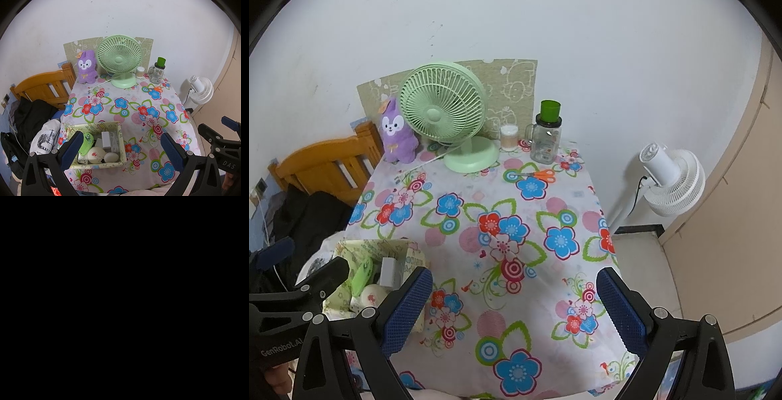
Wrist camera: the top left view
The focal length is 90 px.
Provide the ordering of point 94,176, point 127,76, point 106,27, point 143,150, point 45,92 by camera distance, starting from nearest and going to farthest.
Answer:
1. point 94,176
2. point 143,150
3. point 106,27
4. point 127,76
5. point 45,92

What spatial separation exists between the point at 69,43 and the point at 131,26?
0.414m

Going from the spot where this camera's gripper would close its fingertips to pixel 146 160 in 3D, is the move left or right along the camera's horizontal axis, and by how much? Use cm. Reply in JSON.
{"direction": "right", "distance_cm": 10.2}

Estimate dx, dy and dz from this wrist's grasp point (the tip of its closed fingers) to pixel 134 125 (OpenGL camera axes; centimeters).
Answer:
(6.0, -5.9, -29.1)

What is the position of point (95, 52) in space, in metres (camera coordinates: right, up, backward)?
(-0.171, 0.349, -0.524)

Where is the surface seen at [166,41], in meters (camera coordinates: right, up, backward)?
(0.319, 0.454, -0.480)

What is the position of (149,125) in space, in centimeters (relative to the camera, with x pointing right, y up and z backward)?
(13.4, -9.7, -41.9)

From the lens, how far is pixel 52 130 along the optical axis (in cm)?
50.8

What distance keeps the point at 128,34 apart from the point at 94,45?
23.0 cm

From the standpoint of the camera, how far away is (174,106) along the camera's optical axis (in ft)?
1.622

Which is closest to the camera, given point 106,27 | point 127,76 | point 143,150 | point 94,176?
point 94,176

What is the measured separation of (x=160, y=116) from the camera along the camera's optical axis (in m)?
0.452

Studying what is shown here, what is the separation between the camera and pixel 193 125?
118.0 cm

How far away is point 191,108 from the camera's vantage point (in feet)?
4.163

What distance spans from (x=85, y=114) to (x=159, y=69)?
515mm

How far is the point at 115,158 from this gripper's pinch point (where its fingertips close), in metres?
0.229

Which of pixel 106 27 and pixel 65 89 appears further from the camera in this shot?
pixel 65 89

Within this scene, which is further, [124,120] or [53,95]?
[53,95]

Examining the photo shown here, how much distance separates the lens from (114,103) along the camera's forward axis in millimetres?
499

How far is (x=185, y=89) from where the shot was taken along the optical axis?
891 mm

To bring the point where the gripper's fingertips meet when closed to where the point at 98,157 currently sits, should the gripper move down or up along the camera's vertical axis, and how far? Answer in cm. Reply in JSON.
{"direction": "down", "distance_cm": 16.0}

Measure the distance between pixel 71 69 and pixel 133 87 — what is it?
1.491 feet

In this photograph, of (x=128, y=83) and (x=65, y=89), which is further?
(x=65, y=89)

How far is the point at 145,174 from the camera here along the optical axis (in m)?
0.284

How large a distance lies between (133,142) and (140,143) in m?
0.032

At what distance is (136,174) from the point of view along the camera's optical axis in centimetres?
28.6

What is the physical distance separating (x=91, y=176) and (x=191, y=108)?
1.692m
